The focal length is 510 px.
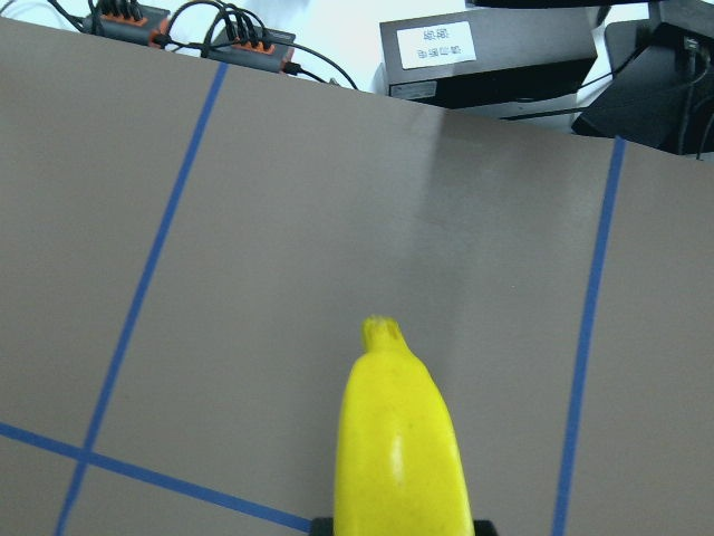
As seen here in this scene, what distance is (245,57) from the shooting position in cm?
61.9

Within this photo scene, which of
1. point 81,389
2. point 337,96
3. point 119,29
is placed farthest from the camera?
point 119,29

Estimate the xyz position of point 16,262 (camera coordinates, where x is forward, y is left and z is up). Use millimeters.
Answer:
(503, 334, 3)

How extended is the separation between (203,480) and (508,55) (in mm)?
518

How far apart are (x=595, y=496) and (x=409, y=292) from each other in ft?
0.733

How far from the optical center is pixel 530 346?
1.467 feet

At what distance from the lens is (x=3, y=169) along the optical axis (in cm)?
52.9

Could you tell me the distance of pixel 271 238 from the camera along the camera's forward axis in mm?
489

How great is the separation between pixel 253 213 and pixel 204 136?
10.0cm

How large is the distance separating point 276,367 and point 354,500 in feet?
1.106

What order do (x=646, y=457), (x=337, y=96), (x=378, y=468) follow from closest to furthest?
(x=378, y=468) < (x=646, y=457) < (x=337, y=96)

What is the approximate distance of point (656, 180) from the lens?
0.472 meters

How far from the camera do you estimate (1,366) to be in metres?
0.478

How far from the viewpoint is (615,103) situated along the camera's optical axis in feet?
1.833

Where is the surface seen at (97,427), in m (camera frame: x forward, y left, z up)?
(0.458, 0.232, -0.143)

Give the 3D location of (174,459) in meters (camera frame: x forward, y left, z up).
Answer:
(0.446, 0.159, -0.168)

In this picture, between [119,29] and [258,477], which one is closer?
[258,477]

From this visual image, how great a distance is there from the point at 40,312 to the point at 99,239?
87 millimetres

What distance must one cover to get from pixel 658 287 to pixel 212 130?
1.462 feet

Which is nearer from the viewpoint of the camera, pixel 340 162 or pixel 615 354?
pixel 615 354

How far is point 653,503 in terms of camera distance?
0.410 m

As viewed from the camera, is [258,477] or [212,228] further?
[212,228]

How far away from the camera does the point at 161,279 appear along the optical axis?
487 mm
